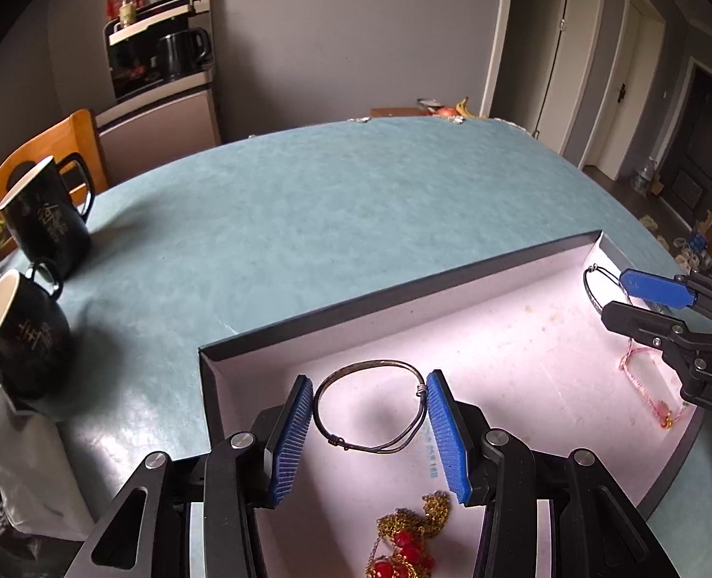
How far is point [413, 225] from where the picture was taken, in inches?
About 9.6 inches

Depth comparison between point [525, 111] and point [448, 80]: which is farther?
Point [525, 111]

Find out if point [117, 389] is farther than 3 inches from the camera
Yes

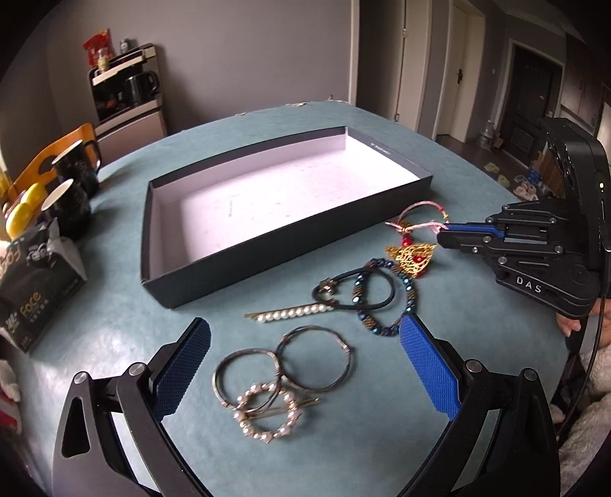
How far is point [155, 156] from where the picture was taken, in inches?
About 15.4 inches

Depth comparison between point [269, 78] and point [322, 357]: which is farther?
Point [269, 78]

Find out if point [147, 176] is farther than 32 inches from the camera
No

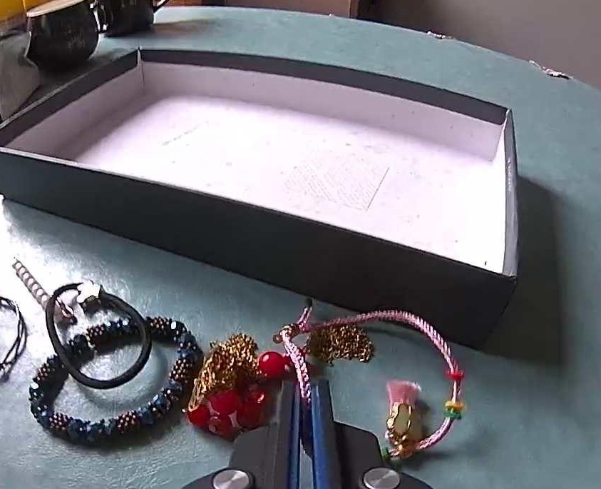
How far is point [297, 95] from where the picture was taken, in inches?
About 12.1 inches

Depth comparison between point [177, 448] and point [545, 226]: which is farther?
Point [545, 226]

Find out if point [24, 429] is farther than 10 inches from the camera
No

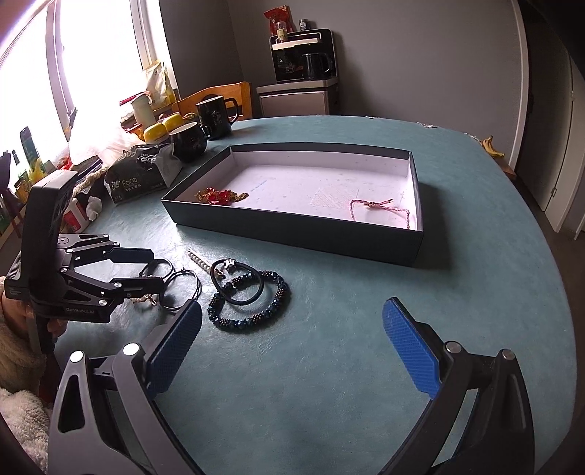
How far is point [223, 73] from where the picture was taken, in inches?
About 45.5 inches

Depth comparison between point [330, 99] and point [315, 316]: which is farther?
Point [330, 99]

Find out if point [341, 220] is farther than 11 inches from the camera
No

